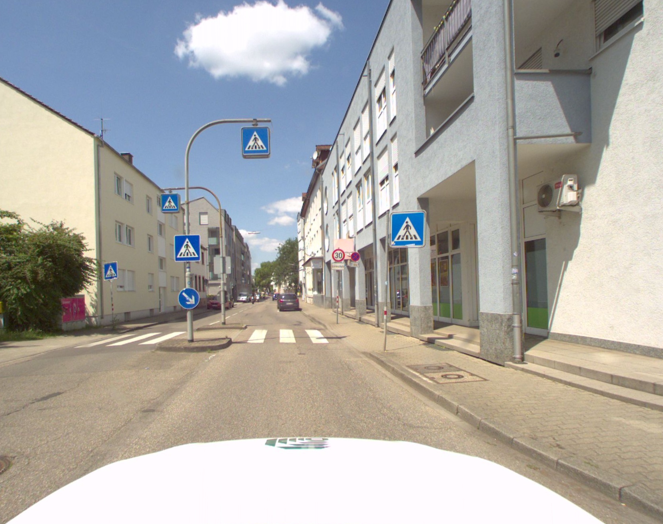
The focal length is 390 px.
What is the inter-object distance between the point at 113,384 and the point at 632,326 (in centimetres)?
872

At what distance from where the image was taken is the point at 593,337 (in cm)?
756

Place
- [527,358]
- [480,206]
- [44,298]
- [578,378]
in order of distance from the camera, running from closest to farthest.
[578,378] → [527,358] → [480,206] → [44,298]

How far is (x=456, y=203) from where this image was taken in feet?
38.6

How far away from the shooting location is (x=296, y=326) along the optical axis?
57.5 feet

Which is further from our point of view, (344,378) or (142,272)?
(142,272)

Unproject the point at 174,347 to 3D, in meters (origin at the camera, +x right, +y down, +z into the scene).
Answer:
(-4.22, 2.24, 9.81)

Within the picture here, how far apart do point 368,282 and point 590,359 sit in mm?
17522

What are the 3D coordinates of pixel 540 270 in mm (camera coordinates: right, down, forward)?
(4638, 224, 9352)

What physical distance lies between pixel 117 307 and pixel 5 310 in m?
6.42

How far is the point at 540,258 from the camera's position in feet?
30.8

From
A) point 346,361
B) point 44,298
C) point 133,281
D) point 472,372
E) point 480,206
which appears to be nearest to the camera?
point 472,372

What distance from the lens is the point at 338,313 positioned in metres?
24.3

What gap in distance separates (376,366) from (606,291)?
4.26 m

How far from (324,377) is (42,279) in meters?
13.1

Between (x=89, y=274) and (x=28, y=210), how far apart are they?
5.29 meters

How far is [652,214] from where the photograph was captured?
658 centimetres

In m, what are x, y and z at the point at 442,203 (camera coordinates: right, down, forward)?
(3.07, -1.64, 11.72)

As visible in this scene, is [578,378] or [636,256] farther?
[636,256]

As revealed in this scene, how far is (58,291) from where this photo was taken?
1482 centimetres

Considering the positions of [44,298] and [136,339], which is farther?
[44,298]

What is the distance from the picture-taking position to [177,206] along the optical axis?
1667cm

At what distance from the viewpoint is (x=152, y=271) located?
27.0 m
